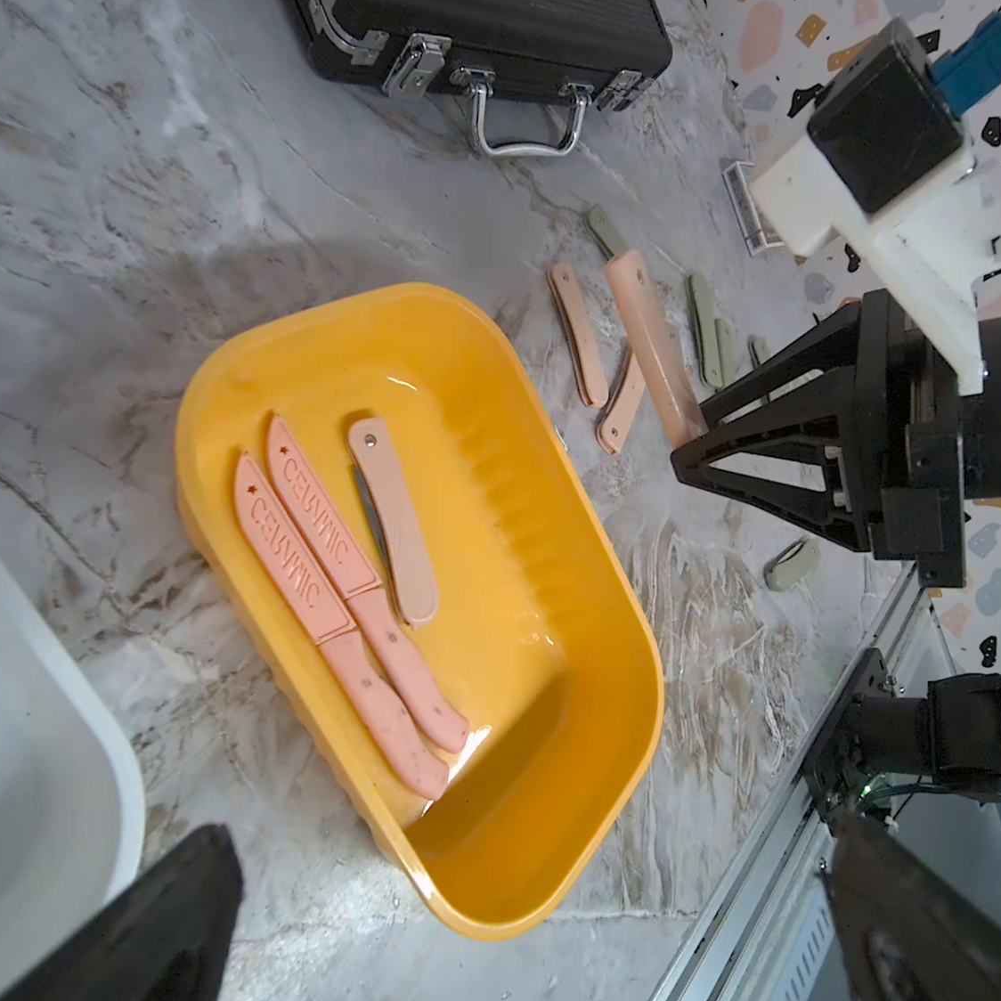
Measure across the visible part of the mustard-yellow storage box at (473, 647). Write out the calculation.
True span ~ 24.1 cm
Opposite edges: (279, 320), (594, 851)
Span in pixels = sqrt((594 - 279)**2 + (851 - 320)**2) = 617 px
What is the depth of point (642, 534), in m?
0.431
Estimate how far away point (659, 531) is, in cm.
44.5
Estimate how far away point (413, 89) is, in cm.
34.4
